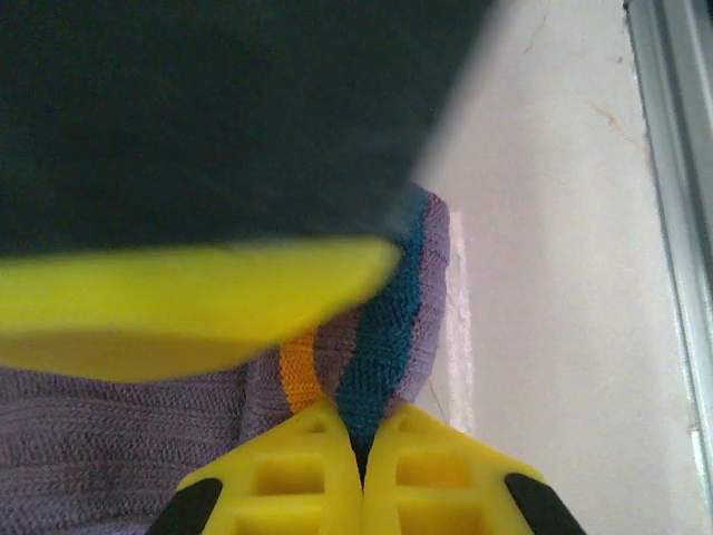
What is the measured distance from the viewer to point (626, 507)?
0.124m

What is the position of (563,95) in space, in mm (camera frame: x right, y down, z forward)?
(74, -62, 156)

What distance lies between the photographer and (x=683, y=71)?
0.177 metres

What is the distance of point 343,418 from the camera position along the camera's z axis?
0.266 feet

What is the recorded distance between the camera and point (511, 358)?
128 millimetres

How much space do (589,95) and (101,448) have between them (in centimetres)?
18.5

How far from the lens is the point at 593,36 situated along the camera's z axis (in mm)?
167

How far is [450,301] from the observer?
5.05 inches

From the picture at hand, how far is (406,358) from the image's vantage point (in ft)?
0.270

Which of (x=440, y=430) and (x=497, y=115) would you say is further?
(x=497, y=115)

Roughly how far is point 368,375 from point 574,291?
88mm

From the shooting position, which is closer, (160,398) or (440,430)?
(440,430)

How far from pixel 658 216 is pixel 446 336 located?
9.2cm

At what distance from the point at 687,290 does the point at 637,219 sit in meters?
0.028

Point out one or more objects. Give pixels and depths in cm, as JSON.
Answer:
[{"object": "rail", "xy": [668, 167], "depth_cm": 15.8}]

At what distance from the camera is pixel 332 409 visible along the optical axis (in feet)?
0.278

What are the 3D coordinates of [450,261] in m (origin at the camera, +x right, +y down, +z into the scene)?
(0.028, -0.002, 0.131)
